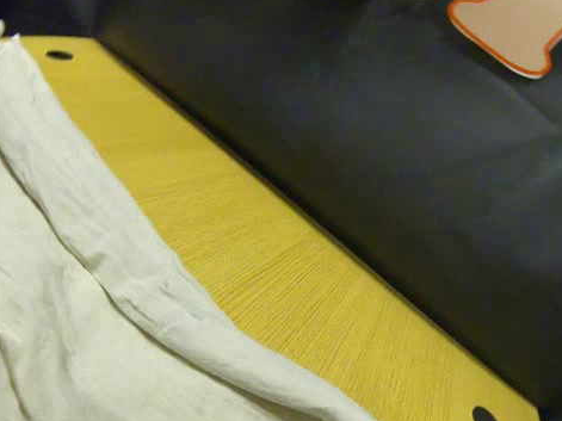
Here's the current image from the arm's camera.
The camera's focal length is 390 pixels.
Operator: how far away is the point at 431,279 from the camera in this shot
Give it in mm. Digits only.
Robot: 479
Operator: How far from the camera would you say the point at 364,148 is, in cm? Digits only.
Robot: 48.5
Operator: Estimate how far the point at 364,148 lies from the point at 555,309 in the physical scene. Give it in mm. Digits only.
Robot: 362
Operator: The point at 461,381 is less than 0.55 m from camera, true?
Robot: Yes
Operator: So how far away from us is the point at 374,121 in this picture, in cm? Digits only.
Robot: 47.6
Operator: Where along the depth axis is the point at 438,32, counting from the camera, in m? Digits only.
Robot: 0.420
